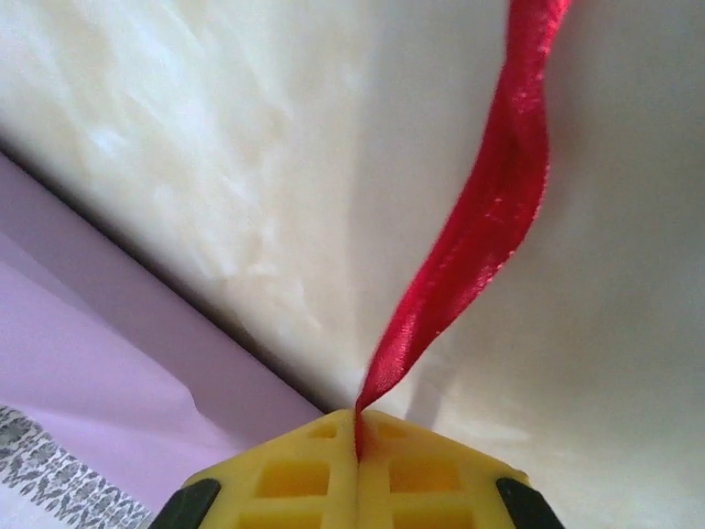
- please estimate depth for point (x=286, y=288)
A. 7.3 inches
B. 4.6 inches
- B
- please estimate depth for point (x=453, y=197)
A. 2.8 inches
B. 4.9 inches
C. 8.6 inches
D. 15.0 inches
- A
- please estimate depth for point (x=41, y=281)
A. 5.6 inches
B. 8.8 inches
- A
